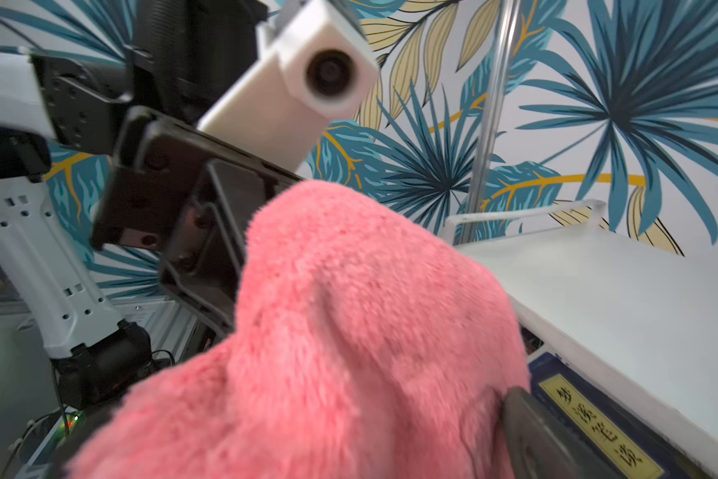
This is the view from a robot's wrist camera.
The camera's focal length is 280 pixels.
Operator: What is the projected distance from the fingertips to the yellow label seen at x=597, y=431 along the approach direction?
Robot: 8.7 centimeters
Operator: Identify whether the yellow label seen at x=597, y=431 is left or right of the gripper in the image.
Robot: Right
